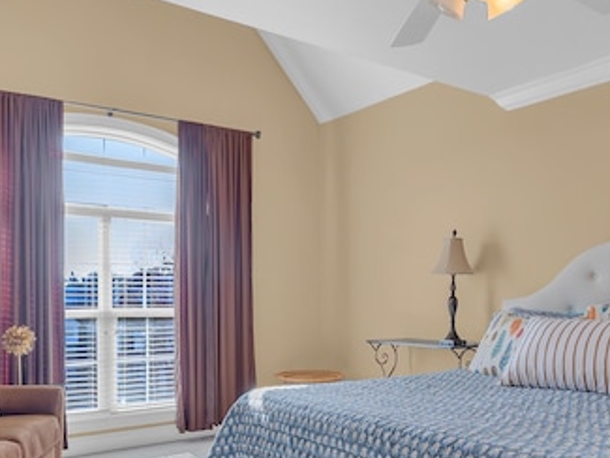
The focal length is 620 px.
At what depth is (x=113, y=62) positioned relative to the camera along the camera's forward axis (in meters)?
4.50

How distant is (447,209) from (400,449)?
2.78m

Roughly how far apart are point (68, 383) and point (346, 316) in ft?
7.32

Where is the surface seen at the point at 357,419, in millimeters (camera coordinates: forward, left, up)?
(1999, -174, -637)

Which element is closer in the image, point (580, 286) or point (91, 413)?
point (580, 286)

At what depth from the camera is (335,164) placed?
17.7 feet

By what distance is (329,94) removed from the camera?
5304 millimetres

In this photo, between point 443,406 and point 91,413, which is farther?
point 91,413

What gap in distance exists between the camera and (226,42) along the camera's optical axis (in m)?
5.07

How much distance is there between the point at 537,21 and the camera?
3063 millimetres

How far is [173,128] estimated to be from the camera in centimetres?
473

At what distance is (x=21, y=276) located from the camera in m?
3.88

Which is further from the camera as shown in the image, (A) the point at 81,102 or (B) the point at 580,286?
(A) the point at 81,102

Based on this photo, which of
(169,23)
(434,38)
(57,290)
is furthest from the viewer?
(169,23)

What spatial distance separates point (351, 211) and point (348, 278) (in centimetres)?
56

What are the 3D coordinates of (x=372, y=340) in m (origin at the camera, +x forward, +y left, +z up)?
(4.49, -0.50, -0.83)

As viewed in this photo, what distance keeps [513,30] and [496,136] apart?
1068 millimetres

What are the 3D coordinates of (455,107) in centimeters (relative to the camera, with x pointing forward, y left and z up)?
(440, -104, 82)

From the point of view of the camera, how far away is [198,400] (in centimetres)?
450

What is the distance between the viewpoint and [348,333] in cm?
508

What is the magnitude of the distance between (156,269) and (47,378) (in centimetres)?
117

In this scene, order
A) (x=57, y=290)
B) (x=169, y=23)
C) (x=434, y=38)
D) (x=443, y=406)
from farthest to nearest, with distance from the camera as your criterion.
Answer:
(x=169, y=23) > (x=57, y=290) > (x=434, y=38) > (x=443, y=406)

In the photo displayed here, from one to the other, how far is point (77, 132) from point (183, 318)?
151 cm
